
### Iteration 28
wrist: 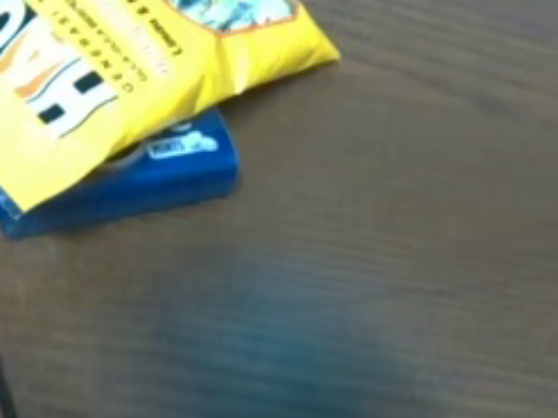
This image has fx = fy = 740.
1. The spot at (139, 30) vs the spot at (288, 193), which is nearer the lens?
The spot at (139, 30)
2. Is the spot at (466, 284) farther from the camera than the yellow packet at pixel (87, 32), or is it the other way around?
The spot at (466, 284)
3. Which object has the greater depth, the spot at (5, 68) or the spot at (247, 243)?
The spot at (247, 243)
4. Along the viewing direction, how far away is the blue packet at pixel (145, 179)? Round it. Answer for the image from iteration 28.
23 cm

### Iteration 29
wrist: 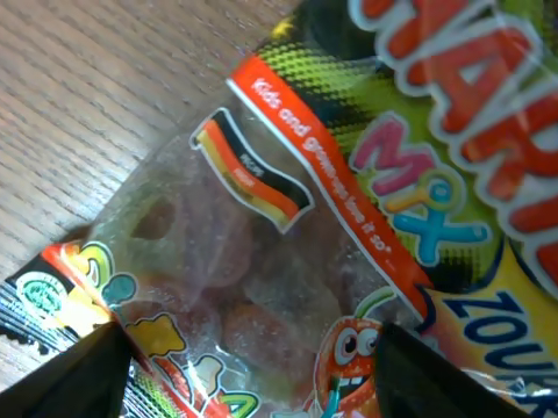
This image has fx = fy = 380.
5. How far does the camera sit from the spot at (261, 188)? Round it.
8 cm
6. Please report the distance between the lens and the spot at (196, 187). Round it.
8 cm
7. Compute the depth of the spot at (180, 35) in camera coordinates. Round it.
9 cm

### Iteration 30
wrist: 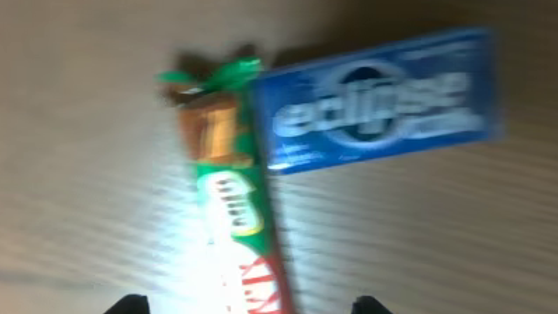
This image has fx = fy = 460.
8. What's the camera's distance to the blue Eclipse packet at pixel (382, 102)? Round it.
16 cm

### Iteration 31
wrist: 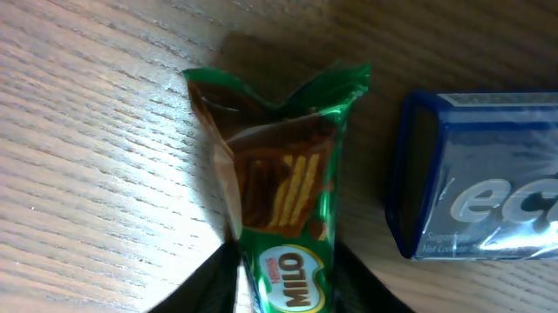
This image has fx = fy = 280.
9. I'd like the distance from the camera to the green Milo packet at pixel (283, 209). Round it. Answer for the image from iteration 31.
7 cm
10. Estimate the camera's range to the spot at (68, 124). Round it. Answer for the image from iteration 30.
19 cm
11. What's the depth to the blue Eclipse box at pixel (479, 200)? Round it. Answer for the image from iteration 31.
6 cm
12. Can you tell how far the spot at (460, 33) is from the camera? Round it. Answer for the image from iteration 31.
6 cm
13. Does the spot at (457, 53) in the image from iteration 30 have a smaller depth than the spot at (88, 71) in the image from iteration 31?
No
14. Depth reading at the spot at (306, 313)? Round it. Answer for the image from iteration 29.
8 cm
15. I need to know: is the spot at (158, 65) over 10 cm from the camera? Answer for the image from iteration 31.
No
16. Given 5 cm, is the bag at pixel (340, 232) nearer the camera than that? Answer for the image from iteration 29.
No
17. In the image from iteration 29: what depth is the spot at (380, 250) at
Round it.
8 cm
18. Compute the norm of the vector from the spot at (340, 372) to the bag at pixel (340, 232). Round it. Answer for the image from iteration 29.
3 cm
